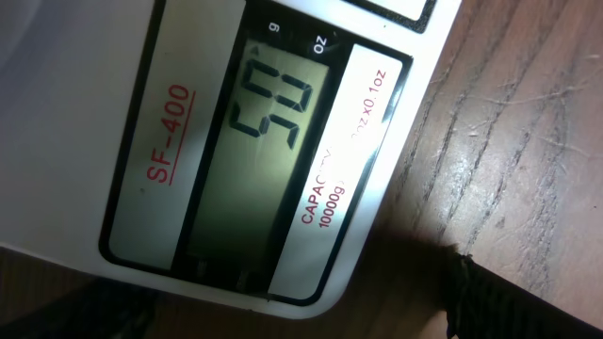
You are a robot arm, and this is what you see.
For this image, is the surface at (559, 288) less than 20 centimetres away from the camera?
Yep

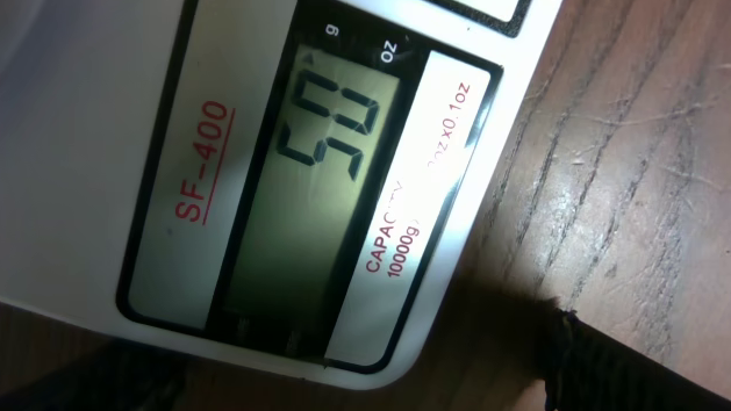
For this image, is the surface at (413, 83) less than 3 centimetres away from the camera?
Nope

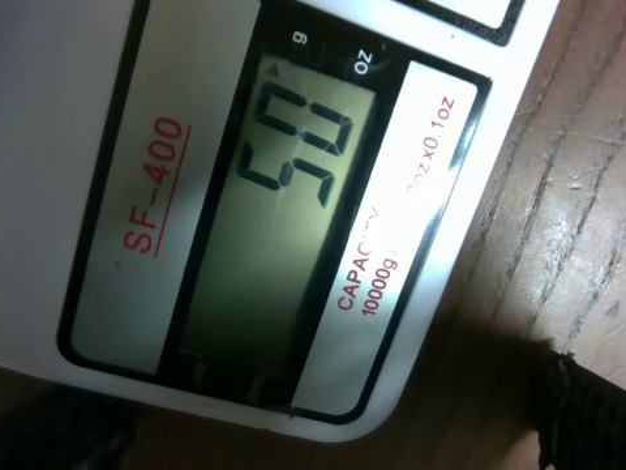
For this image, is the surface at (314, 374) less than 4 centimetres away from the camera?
Nope

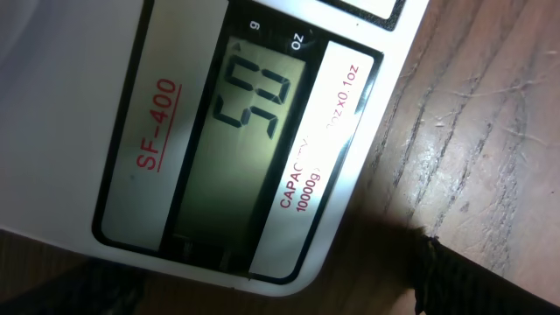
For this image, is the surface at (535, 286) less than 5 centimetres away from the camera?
Nope

